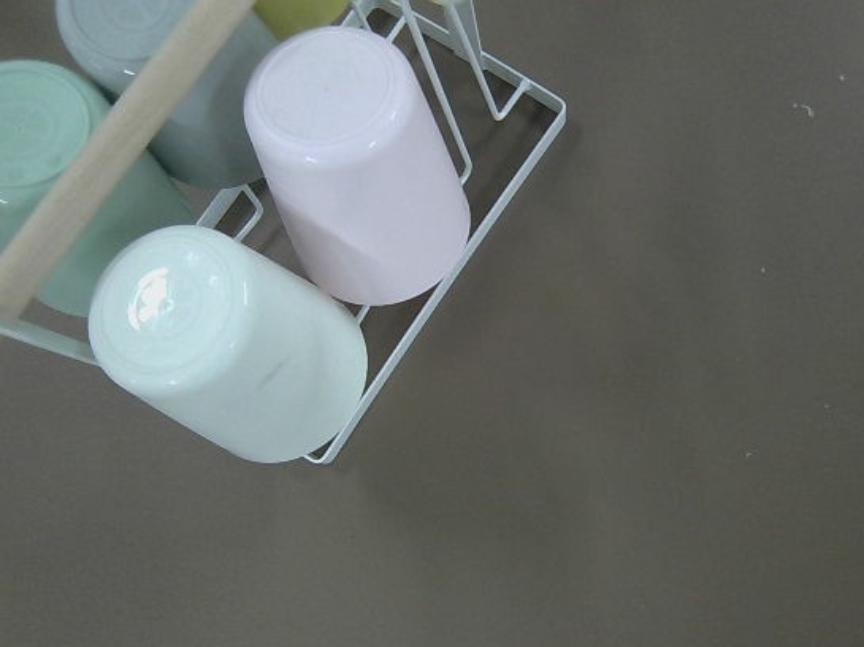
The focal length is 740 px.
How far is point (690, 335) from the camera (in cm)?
38.0
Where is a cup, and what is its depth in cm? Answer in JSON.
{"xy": [360, 175], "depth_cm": 24.1}
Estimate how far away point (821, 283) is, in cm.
38.0
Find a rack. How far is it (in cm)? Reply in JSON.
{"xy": [460, 32], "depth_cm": 30.6}
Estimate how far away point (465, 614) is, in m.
0.37
